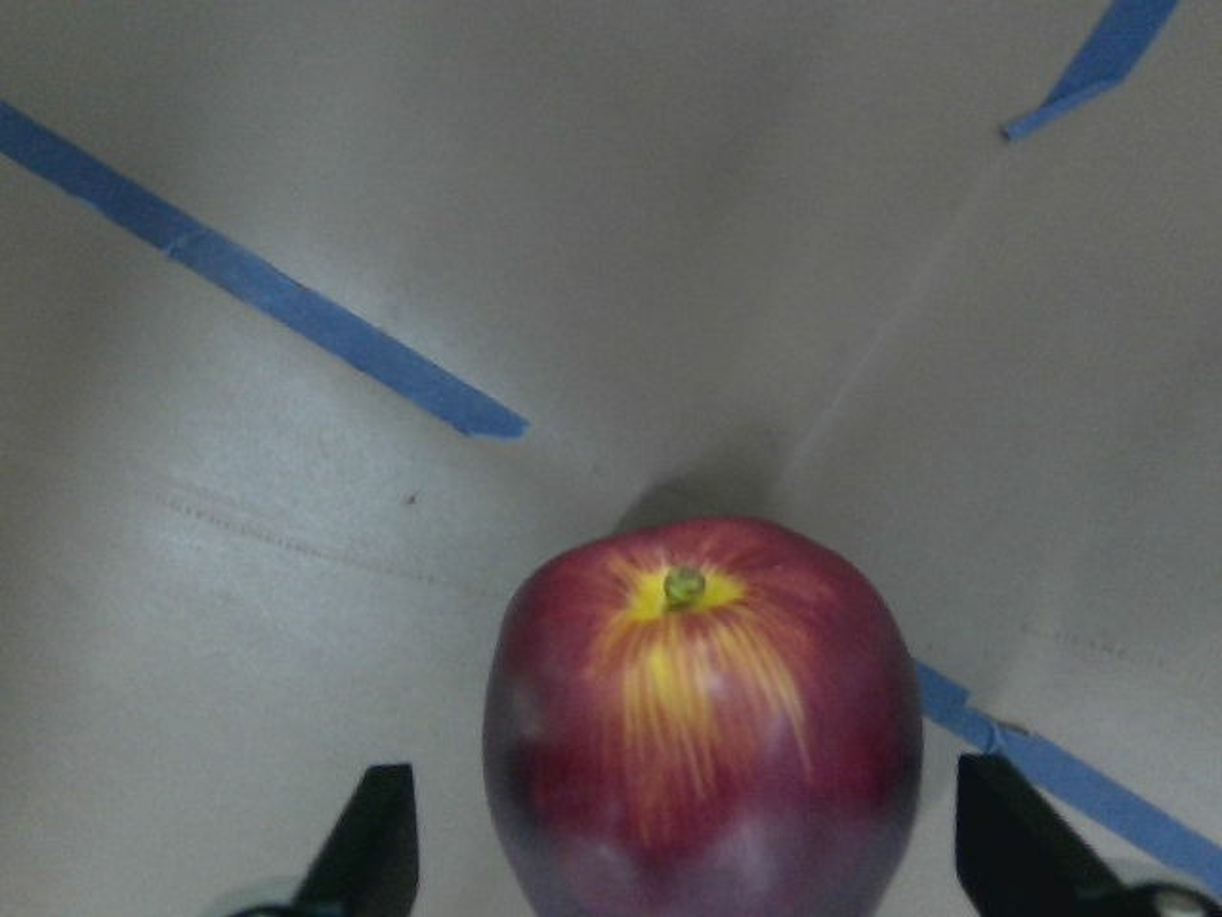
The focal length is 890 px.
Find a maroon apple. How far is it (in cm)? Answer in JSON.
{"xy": [701, 715], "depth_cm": 12.2}
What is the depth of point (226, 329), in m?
0.191
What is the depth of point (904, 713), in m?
0.135
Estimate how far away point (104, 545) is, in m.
0.207
